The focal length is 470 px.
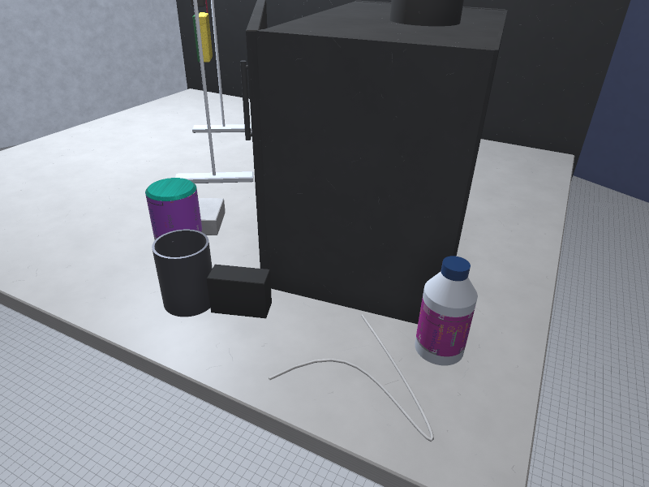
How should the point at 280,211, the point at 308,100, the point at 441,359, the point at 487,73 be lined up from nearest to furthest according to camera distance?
the point at 487,73 → the point at 308,100 → the point at 441,359 → the point at 280,211

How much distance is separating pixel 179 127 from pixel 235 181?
1.305ft

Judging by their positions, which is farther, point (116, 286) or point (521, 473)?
point (116, 286)

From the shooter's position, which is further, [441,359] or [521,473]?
[441,359]

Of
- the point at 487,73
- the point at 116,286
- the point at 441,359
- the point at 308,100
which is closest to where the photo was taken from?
the point at 487,73

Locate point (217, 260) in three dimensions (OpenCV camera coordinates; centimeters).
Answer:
(-16.6, 2.7, 73.8)

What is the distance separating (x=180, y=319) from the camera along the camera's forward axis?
622 millimetres

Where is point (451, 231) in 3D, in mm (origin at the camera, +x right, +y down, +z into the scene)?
(145, -13, 540)

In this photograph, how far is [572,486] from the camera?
4.344ft

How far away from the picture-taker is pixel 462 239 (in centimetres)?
80.8

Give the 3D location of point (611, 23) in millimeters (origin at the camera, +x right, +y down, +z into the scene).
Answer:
(609, -466, 1004)

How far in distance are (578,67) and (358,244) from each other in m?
0.816

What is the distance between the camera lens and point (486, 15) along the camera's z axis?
67.2 centimetres

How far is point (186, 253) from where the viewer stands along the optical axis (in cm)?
65.2

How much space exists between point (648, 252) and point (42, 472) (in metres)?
2.695

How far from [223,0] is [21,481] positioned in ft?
4.830

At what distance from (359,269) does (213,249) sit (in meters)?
0.273

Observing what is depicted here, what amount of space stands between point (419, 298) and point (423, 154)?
19.1 centimetres

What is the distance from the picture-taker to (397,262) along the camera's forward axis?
586mm

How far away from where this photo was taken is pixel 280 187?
58.9cm

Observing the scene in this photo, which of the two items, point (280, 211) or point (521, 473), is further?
point (280, 211)

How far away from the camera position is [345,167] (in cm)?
54.5

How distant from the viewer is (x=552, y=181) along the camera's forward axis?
102.1cm
